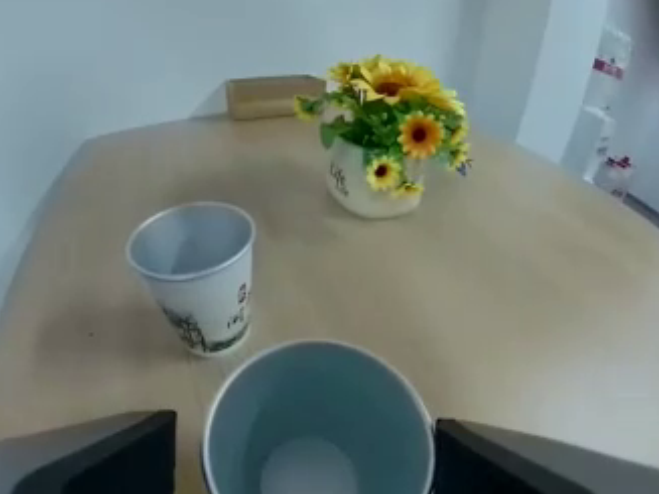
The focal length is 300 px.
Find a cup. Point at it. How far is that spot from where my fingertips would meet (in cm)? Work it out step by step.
Where the fingertips would meet: pixel (276, 413), depth ≈ 10.7 cm
Cup: pixel (194, 253), depth ≈ 20.1 cm
Forward = object depth − fingertip depth = 20.1 − 10.7 = 9.4 cm
Right of the fingertips ≈ -6.2 cm
Down from the fingertips ≈ -6.5 cm
Distance = √(forward² + right² + down²) = √(9.4² + (-6.2)² + (-6.5)²) = 13.0 cm
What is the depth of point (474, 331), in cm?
22.6
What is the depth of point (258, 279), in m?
0.270
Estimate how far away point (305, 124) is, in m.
0.640
